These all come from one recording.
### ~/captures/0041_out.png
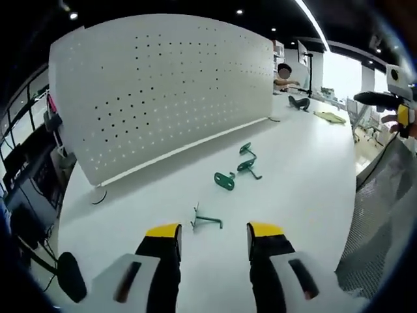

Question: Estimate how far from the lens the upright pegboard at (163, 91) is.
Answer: 268 mm

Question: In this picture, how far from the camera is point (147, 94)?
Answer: 249 mm

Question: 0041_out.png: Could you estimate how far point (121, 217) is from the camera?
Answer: 192 mm

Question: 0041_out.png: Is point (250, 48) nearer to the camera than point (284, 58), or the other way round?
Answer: point (250, 48)

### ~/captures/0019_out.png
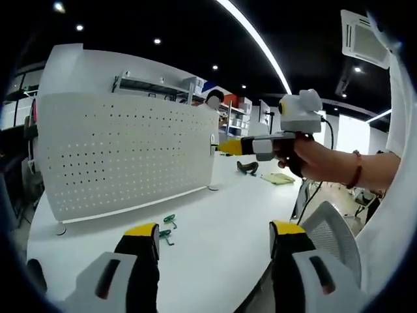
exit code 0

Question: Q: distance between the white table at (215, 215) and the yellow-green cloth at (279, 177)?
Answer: 688 mm

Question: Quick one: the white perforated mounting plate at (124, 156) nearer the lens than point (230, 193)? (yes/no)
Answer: yes

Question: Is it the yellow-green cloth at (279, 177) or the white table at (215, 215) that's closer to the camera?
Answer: the white table

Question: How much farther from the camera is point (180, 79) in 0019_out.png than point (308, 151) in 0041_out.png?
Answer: 2701 mm

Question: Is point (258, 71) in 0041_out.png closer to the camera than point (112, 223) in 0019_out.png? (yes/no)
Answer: no

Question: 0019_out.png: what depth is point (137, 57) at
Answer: 1982 mm

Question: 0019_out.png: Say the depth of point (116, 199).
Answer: 351 mm

